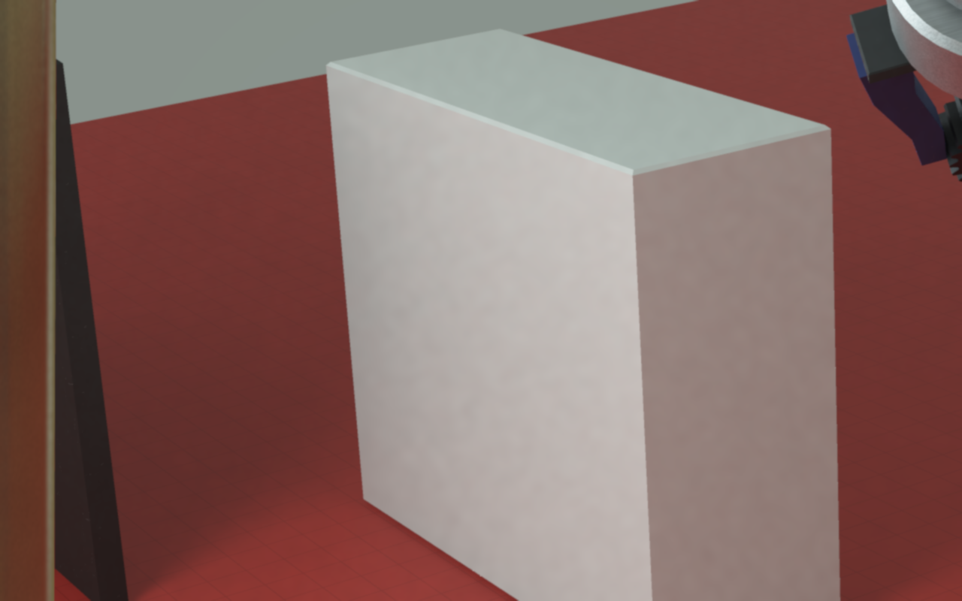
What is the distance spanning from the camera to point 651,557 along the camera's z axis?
2426 millimetres

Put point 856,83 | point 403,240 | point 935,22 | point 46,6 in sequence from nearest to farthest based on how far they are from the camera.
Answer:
1. point 46,6
2. point 935,22
3. point 403,240
4. point 856,83

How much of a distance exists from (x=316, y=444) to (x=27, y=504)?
278.9cm

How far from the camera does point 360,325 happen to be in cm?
288.1

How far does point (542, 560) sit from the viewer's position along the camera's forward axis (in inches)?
103.16

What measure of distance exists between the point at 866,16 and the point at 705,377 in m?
1.686

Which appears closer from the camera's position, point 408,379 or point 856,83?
point 408,379

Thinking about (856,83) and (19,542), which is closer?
(19,542)

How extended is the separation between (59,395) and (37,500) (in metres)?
2.337

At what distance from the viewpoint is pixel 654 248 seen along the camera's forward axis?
7.658 feet

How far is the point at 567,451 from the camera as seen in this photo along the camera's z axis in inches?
99.31

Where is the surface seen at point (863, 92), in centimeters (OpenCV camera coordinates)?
(72.7, -39.6, 468.7)

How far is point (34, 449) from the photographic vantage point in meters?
0.387

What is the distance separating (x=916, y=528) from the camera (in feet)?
9.209

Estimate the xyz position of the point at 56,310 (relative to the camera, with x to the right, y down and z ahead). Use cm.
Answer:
(-45.3, 1.1, 263.9)

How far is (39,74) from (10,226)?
24mm

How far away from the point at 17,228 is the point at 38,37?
0.029 metres

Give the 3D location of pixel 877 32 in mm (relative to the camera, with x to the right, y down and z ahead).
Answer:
(117, -79, 726)

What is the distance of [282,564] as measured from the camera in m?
2.825

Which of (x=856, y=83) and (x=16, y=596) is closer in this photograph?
(x=16, y=596)

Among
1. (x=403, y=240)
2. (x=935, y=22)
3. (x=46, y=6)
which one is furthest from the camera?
(x=403, y=240)

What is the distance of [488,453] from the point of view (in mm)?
2673
